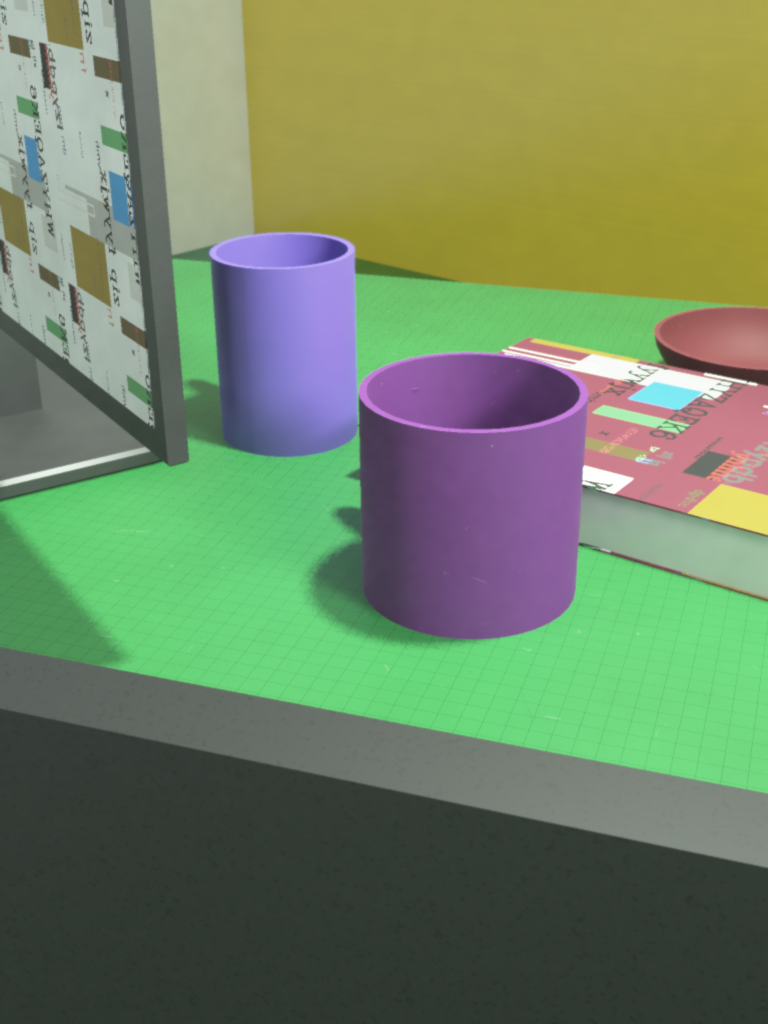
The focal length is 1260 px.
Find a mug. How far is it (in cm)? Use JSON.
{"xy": [471, 493], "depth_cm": 45.5}
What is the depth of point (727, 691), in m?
0.448
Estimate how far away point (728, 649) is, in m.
0.473
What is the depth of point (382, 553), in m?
0.485
